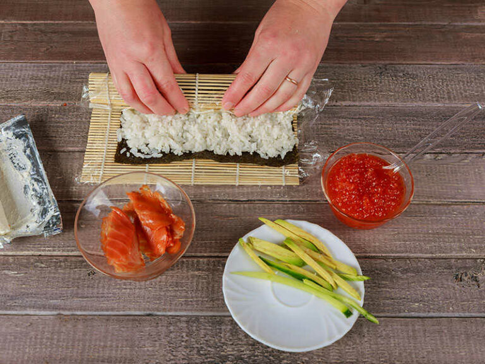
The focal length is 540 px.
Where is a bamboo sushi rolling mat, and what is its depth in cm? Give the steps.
Location: (180, 169)
Opposite edges: (91, 122), (296, 167)
Size in the image = sqrt((296 - 91)^2 + (167 - 122)^2) = 210 px
Physical size ≈ 24.7 cm
Depth = focal length * physical size / size in the image = 540 * 24.7 / 210 = 63.5 cm
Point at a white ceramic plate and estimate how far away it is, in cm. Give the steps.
Location: (285, 302)
Opposite edges: (222, 277), (355, 321)
Size in the image = sqrt((355 - 222)^2 + (321 - 277)^2) = 140 px
Physical size ≈ 14.1 cm
Depth = focal length * physical size / size in the image = 540 * 14.1 / 140 = 54.4 cm
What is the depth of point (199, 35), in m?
0.745
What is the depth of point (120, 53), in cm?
58.2
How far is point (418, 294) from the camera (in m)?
0.586
